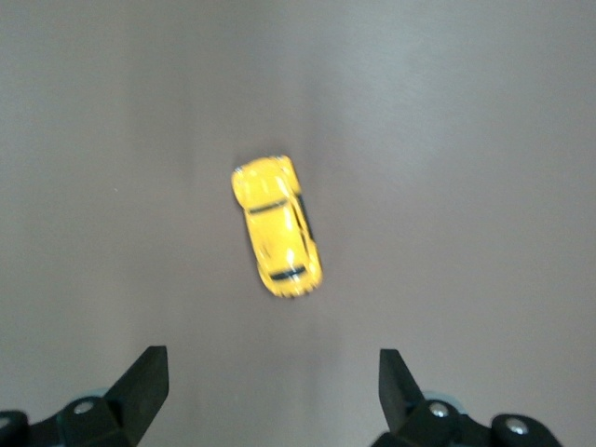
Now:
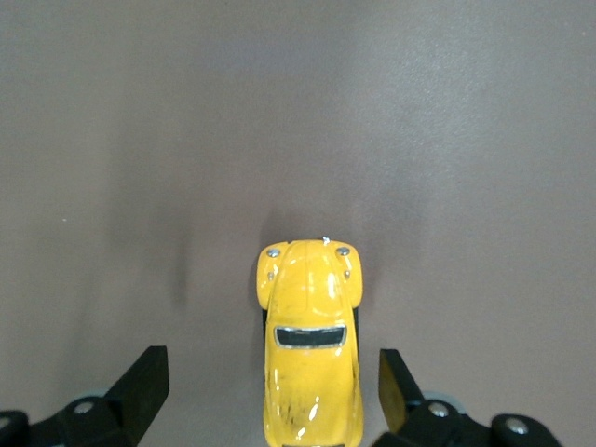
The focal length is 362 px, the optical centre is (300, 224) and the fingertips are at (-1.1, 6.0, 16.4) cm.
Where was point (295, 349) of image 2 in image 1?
[261, 215]
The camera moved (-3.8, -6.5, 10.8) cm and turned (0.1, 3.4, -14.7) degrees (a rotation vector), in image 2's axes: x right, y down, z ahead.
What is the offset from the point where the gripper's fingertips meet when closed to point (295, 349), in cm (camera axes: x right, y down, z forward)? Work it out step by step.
Same point in image 1: (261, 215)
Lens distortion: small
Without the rotation = (261, 215) rotated by (-0.1, -3.4, 14.7) degrees = (243, 203)
Shift in y = 203 - 349 = -146 px
Pixels from centre = 203 - 224 = -21 px
Depth = (focal length * move down - pixels from centre * move ahead) / shift = (362 * (-6.5) - (-21) * 10.8) / (-146) = (-2353 - (-226.8)) / (-146) = -2126.2 / (-146) = 14.6 cm
Right of the camera = (x - centre x) * depth / focal length = (295 - 300) * 14.6 / 362 = -0.2 cm
Down from the camera = (y - centre y) * depth / focal length = (349 - 224) * 14.6 / 362 = 5.0 cm
Offset = (right, down, depth) - fingertips = (-0.2, 5.0, 14.6) - (-1.1, 6.0, 16.4) = (0.9, -1.0, -1.8) cm
Between the fingers? maybe
